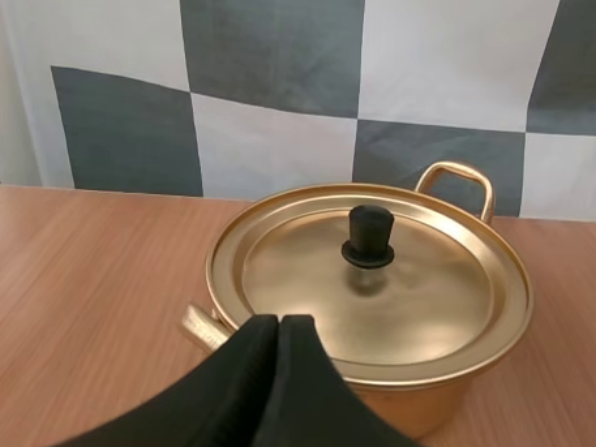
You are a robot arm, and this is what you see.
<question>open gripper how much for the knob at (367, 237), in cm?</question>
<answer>approximately 2.1 cm</answer>
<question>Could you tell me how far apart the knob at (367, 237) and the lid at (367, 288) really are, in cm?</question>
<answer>approximately 2.6 cm</answer>
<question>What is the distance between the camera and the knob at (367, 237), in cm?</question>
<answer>approximately 25.6 cm</answer>
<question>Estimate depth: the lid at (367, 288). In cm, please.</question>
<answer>approximately 24.8 cm</answer>
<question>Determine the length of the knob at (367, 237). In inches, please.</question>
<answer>approximately 1.3 in</answer>
